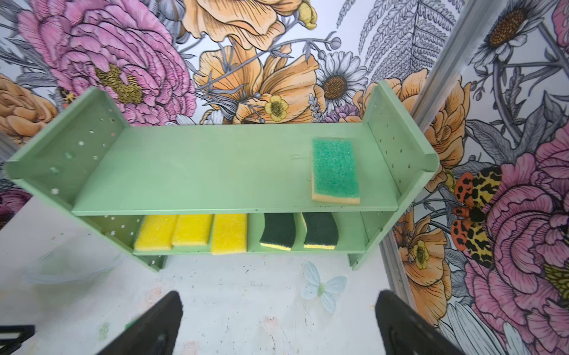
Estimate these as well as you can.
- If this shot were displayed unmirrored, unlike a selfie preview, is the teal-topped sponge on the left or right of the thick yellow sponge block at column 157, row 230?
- Right
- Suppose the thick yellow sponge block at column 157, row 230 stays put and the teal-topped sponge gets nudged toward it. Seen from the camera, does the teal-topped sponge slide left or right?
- Left
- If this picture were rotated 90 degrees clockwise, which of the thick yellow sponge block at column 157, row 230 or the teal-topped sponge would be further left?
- The thick yellow sponge block
